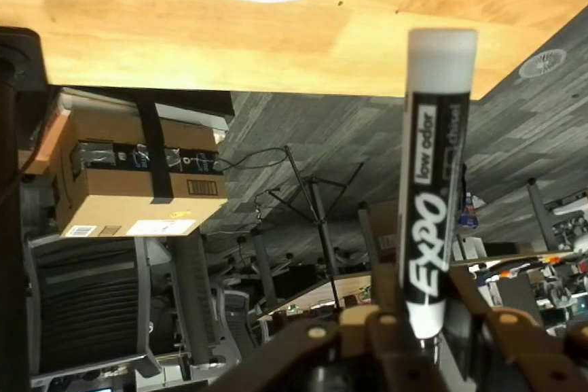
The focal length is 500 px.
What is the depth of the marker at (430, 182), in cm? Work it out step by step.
Physical size ≈ 1.6 cm
Edge pixels: (400, 180), (458, 185)
Size in pixels = √((458 − 400)² + (185 − 180)²) = 58 px
Distance = focal length × physical size ÷ size in pixels = 500 × 1.6 ÷ 58 = 13.8 cm
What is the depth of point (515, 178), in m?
3.928
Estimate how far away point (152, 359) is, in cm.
242.8
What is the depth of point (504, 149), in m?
3.309
